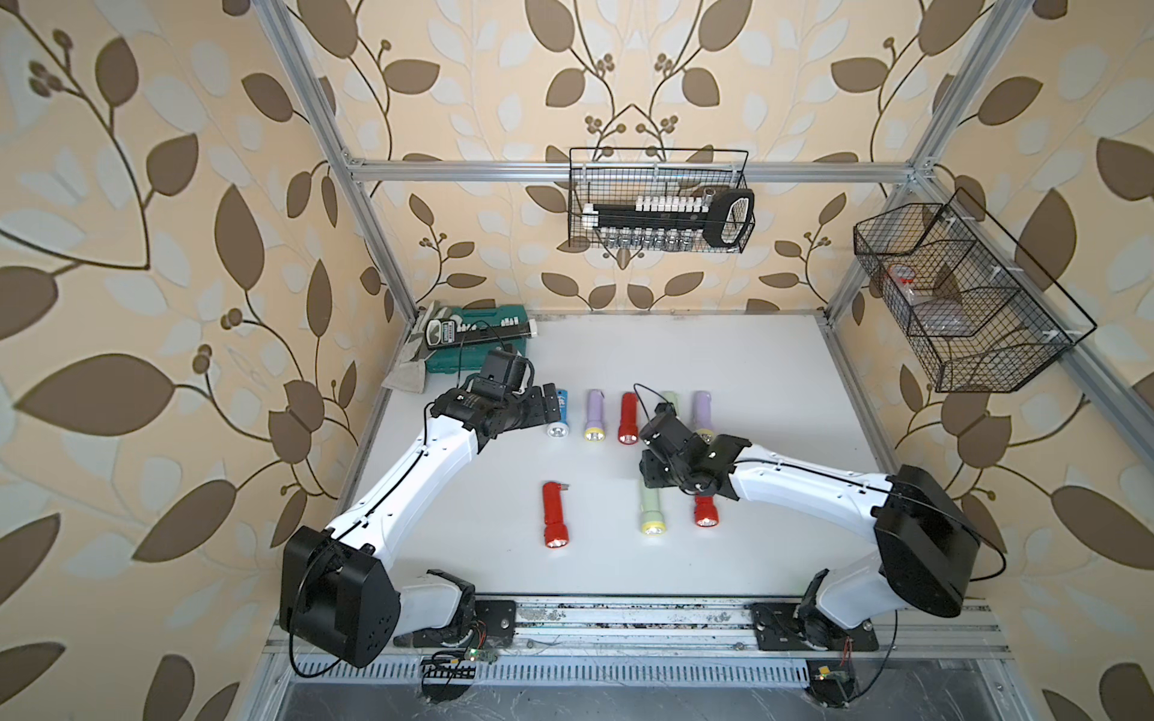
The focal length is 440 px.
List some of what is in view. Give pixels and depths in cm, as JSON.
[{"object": "purple flashlight", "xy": [702, 401], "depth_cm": 102.1}, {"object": "red flashlight", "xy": [556, 533], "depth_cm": 83.6}, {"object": "socket set in basket", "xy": [724, 217], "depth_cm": 84.9}, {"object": "red item in basket", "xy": [904, 276], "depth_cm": 81.6}, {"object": "socket set on case", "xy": [437, 333], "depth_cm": 109.6}, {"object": "folded paper manual", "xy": [409, 375], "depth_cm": 109.3}]
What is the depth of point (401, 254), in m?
1.115
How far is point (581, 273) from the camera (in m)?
1.161
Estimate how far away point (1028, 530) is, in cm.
70.1
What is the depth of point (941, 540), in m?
0.461
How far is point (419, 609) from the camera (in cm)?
55.5
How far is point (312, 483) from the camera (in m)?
0.866
